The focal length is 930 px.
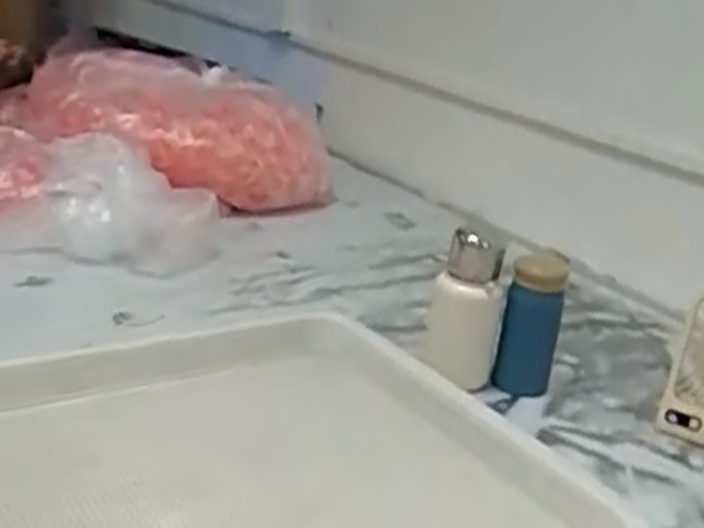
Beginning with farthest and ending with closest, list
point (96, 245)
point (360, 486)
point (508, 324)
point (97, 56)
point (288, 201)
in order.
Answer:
point (288, 201) → point (97, 56) → point (96, 245) → point (508, 324) → point (360, 486)

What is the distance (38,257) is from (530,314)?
25.75 inches

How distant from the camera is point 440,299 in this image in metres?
1.128

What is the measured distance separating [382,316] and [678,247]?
0.921 meters

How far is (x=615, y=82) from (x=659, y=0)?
16.3cm

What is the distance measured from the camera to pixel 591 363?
47.09 inches

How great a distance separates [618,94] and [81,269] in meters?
0.975

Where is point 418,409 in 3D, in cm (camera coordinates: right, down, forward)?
(7.0, 15.3, 97.5)

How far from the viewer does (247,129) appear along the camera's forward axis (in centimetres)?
173.1

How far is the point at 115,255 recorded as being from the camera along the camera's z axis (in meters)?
1.263

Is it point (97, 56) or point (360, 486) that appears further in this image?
point (97, 56)

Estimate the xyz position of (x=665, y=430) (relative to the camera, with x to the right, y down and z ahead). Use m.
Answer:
(0.350, 0.186, 1.027)

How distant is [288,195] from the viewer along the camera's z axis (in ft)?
5.439

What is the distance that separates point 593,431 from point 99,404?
52.5 cm

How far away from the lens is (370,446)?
38.48 inches

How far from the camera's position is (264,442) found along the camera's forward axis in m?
0.957

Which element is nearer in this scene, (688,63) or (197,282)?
(197,282)

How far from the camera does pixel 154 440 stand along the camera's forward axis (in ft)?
2.998

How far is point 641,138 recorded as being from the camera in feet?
5.728

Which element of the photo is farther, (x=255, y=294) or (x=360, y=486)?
(x=255, y=294)

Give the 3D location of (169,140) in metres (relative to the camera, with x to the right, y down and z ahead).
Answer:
(-0.293, -0.199, 1.504)

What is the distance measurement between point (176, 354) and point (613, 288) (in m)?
0.786

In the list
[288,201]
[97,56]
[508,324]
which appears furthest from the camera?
[288,201]
